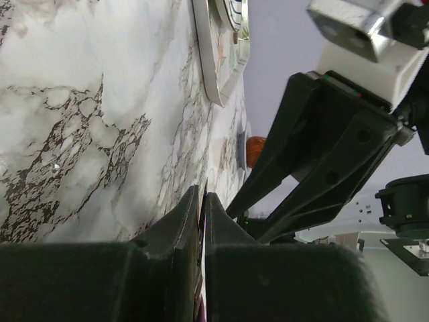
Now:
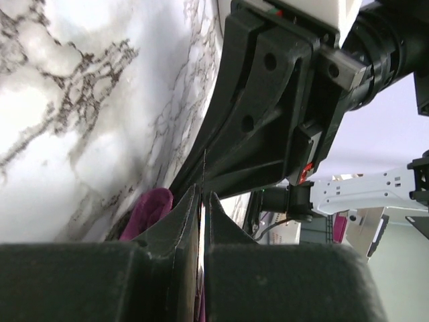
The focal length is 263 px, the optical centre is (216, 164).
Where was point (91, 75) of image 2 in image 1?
[124, 143]
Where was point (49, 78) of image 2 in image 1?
[102, 150]
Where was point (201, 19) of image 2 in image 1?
[191, 85]
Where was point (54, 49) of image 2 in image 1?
[105, 131]
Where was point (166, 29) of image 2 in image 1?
[168, 100]
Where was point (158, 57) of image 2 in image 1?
[163, 121]
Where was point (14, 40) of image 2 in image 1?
[86, 130]
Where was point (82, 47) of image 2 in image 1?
[119, 126]
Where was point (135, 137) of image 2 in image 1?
[149, 185]
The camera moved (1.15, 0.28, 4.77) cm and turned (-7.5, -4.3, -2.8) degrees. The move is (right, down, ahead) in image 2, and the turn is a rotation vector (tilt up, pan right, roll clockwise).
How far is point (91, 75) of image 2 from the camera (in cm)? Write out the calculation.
In image 1: (124, 143)
Lens distortion: small
Corrected for the turn = (124, 143) rotated by (7.5, 4.3, 2.8) degrees = (146, 105)
Parallax in x = 146 - 91 = 55 px
Pixels from centre = 146 - 216 = -70 px
Depth = (focal length × move right - pixels from centre × move ahead) / parallax = (263 × 1.15 - (-70) × 4.77) / 55 = (302.45 - (-333.9)) / 55 = 636.35 / 55 = 11.6 cm
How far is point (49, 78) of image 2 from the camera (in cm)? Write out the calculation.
In image 1: (102, 150)
Lens distortion: small
Corrected for the turn = (102, 150) rotated by (7.5, 4.3, 2.8) degrees = (125, 111)
Parallax in x = 125 - 49 = 76 px
Pixels from centre = 125 - 216 = -91 px
Depth = (focal length × move right - pixels from centre × move ahead) / parallax = (263 × 1.15 - (-91) × 4.77) / 76 = (302.45 - (-434.07)) / 76 = 736.52 / 76 = 9.7 cm
